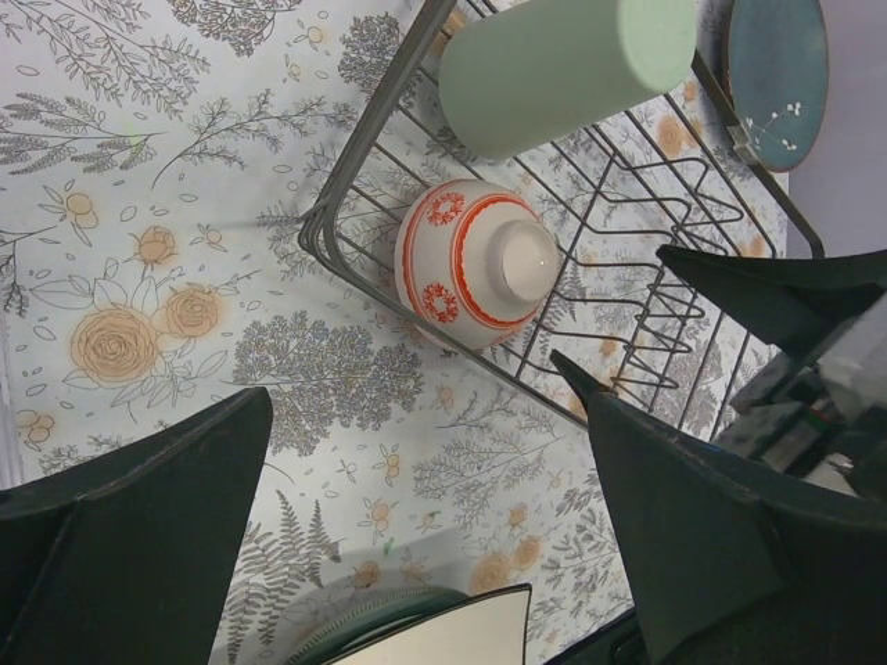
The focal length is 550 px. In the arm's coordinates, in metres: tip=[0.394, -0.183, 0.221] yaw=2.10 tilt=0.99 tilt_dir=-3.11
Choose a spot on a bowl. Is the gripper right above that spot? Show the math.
Bowl: pixel (476, 255)
Where the gripper would land: (229, 353)
Offset right in the image ≈ 0.117 m
Offset up in the image ≈ 0.056 m
Image right, in the arm's axes = (cos(yaw), sin(yaw)) = (cos(2.10), sin(2.10)) = (-0.505, 0.863)
Image up, in the arm's axes = (-sin(yaw), cos(yaw)) = (-0.863, -0.505)
Move = offset right * image right + offset up * image up = 0.117 * (-0.505, 0.863) + 0.056 * (-0.863, -0.505) = (-0.107, 0.073) m
Goal = tip + move = (0.394, -0.183) + (-0.107, 0.073) = (0.287, -0.110) m
Distance to move = sqrt((-0.107)^2 + 0.073^2) = 0.130 m
Lined up (within 0.02 m)? 0.130 >= 0.02, so no
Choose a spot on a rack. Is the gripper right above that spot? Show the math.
Rack: pixel (604, 186)
Where the gripper would land: (229, 353)
Offset right in the image ≈ 0.314 m
Offset up in the image ≈ 0.133 m
Image right, in the arm's axes = (cos(yaw), sin(yaw)) = (cos(2.10), sin(2.10)) = (-0.505, 0.863)
Image up, in the arm's axes = (-sin(yaw), cos(yaw)) = (-0.863, -0.505)
Move = offset right * image right + offset up * image up = 0.314 * (-0.505, 0.863) + 0.133 * (-0.863, -0.505) = (-0.273, 0.204) m
Goal = tip + move = (0.394, -0.183) + (-0.273, 0.204) = (0.121, 0.021) m
Distance to move = sqrt((-0.273)^2 + 0.204^2) = 0.341 m
Lined up (within 0.02 m)? 0.341 >= 0.02, so no
